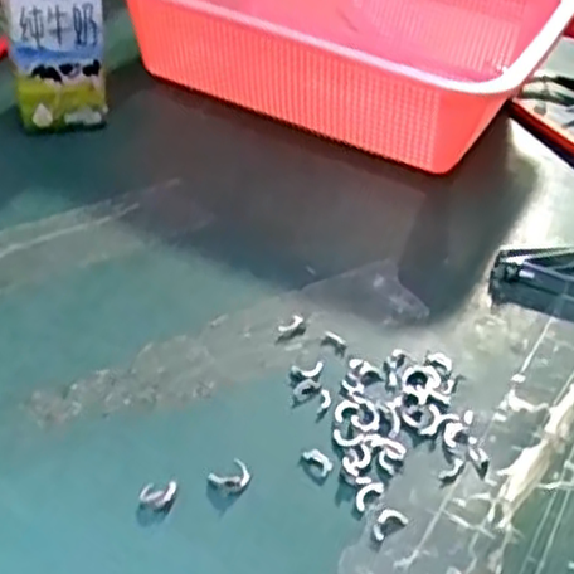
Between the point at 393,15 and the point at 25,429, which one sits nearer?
the point at 25,429

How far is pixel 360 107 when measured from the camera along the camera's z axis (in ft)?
1.612

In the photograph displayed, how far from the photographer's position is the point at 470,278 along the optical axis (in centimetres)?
45.1

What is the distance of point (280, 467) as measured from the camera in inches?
13.66

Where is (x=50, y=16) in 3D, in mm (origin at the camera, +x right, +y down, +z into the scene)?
(-124, -142, 466)

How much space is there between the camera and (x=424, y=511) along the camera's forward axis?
33.4 centimetres

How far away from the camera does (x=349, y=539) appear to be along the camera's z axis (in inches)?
12.76

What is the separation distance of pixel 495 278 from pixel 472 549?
0.158m

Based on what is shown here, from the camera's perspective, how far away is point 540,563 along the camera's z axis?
12.72 inches

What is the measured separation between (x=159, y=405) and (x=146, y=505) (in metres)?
0.049

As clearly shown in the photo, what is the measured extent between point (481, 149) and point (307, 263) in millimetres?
173

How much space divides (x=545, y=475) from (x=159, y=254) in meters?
0.206

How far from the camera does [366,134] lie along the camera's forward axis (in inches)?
20.02

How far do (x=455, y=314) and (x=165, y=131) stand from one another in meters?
0.210

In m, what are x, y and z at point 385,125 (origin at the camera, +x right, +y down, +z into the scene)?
(0.055, -0.090, 0.494)

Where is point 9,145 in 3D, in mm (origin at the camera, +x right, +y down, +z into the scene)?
(-157, -80, 504)

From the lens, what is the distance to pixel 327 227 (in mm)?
475

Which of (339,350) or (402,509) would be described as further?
(339,350)

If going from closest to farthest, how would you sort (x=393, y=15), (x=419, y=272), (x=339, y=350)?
(x=339, y=350), (x=419, y=272), (x=393, y=15)

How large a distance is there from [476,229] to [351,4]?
219 mm

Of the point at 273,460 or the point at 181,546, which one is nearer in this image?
the point at 181,546

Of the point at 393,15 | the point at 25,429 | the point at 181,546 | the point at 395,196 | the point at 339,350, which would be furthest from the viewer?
the point at 393,15

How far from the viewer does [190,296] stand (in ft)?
1.363
